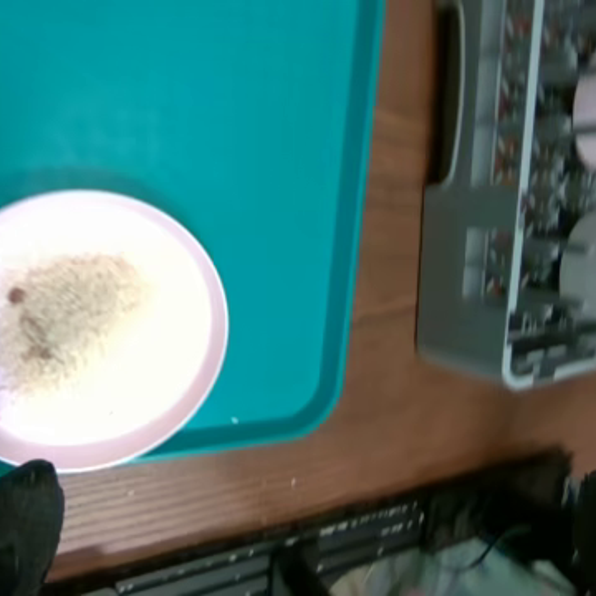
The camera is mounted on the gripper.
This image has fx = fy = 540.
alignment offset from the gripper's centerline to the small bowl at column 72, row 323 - 15.9 cm to the left / 9.2 cm down
